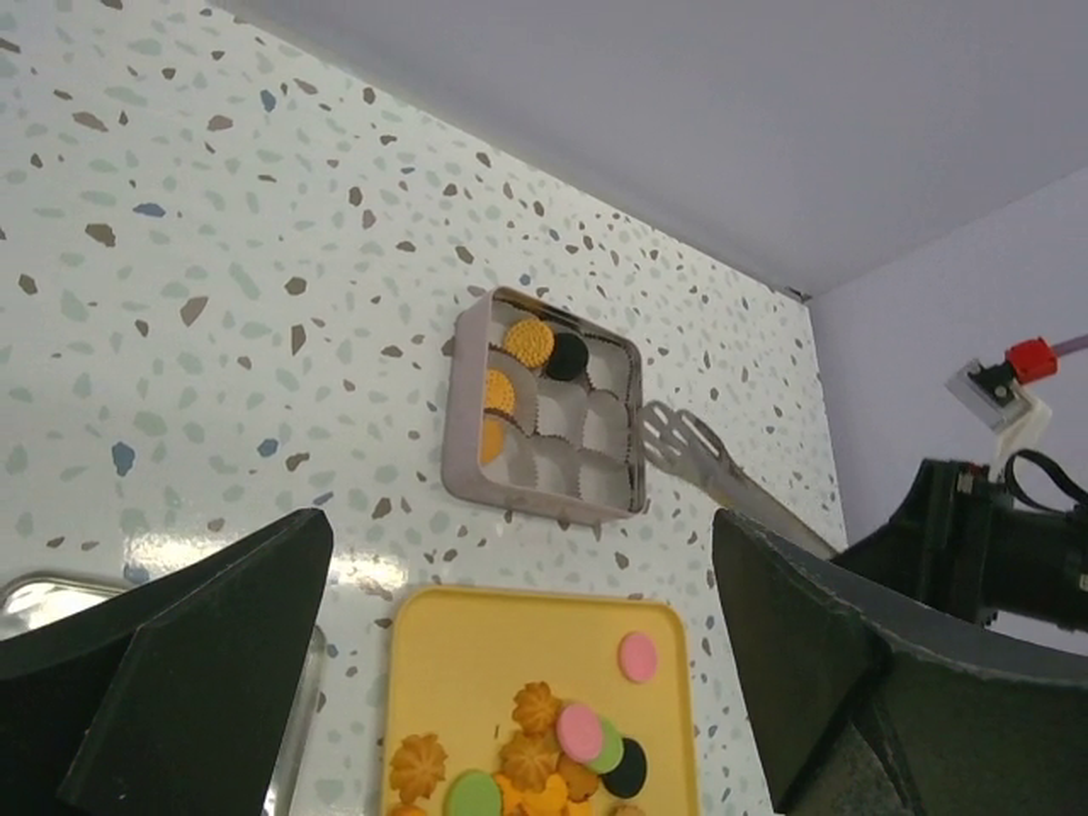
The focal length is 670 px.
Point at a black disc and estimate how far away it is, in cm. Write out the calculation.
Location: (568, 361)
Edges: (561, 379), (576, 336)
Apparent size = √((576 − 561)² + (379 − 336)²) = 46 px
Real size ≈ 4.4 cm
Depth = focal length × real size / apparent size = 670 × 4.4 / 46 = 64.1 cm
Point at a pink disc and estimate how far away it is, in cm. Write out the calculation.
Location: (636, 646)
Edges: (638, 633), (638, 682)
Apparent size = 682 − 633 = 49 px
Real size ≈ 4.3 cm
Depth = focal length × real size / apparent size = 670 × 4.3 / 49 = 58.8 cm
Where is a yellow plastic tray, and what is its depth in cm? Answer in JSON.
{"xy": [470, 646], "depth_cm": 51.8}
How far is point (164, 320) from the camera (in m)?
0.455
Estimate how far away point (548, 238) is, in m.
0.719
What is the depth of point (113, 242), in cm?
44.9
